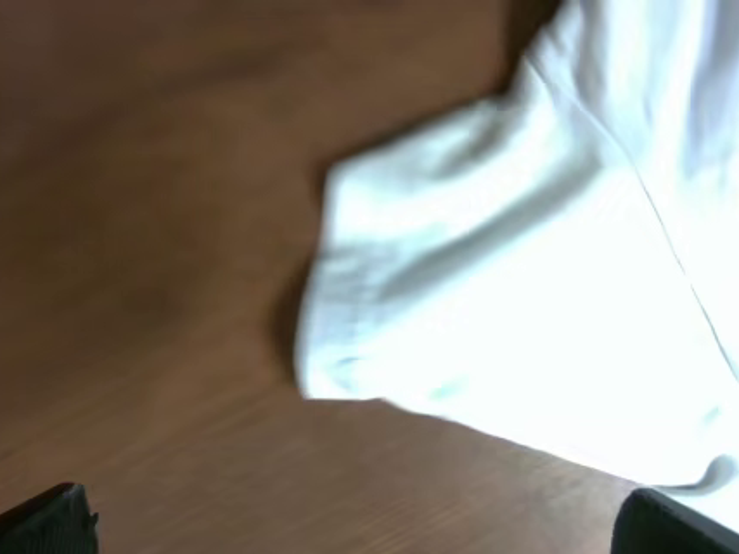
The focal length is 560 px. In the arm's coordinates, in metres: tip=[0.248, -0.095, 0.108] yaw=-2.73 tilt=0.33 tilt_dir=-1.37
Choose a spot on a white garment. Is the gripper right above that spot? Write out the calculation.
White garment: pixel (610, 286)
Where the gripper would land: (332, 369)
Offset right in the image ≈ 0.106 m
Offset up in the image ≈ 0.031 m
Image right, in the arm's axes = (cos(yaw), sin(yaw)) = (cos(-2.73), sin(-2.73)) = (-0.916, -0.400)
Image up, in the arm's axes = (-sin(yaw), cos(yaw)) = (0.400, -0.916)
Move = offset right * image right + offset up * image up = 0.106 * (-0.916, -0.400) + 0.031 * (0.400, -0.916) = (-0.085, -0.071) m
New position = tip + move = (0.248, -0.095) + (-0.085, -0.071) = (0.163, -0.166) m
Distance to move = sqrt((-0.085)^2 + (-0.071)^2) = 0.111 m
Lined up (within 0.02 m)? 0.111 >= 0.02, so no
